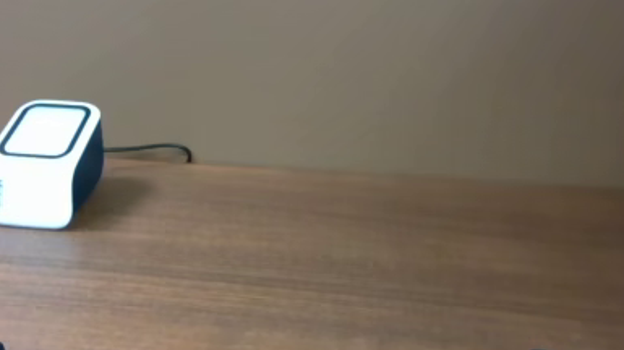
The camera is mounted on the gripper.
(1) distance from camera to point column 256, row 28?
Solution: 57.6 centimetres
(2) Tell me the distance from the viewpoint to point column 396, row 242.
Solution: 50.8 centimetres
(3) how far is it point column 256, row 28 to point column 115, row 67
Solution: 17.0 centimetres
